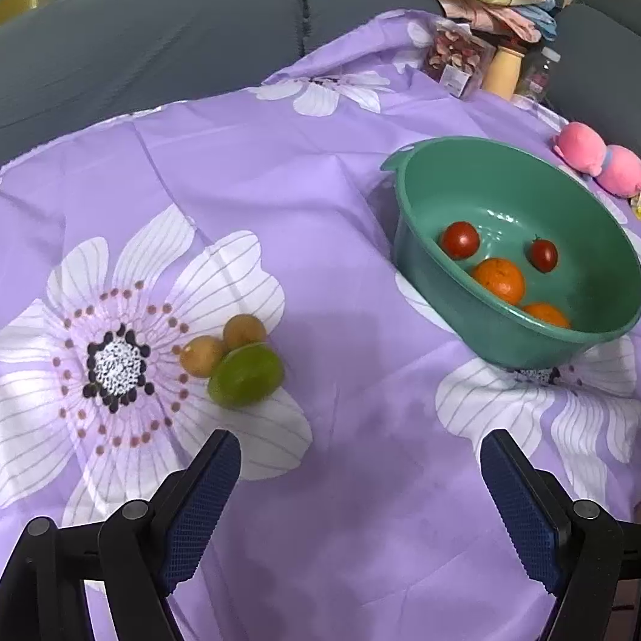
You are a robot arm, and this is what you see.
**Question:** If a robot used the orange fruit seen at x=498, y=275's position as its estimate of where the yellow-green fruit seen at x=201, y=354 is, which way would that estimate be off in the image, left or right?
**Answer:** right

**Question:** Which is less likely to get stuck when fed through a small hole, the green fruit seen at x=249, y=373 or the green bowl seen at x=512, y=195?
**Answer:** the green fruit

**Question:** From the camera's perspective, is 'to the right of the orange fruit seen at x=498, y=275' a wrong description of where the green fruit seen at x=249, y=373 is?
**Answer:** yes

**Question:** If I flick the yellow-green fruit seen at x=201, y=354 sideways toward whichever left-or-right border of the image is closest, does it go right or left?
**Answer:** left

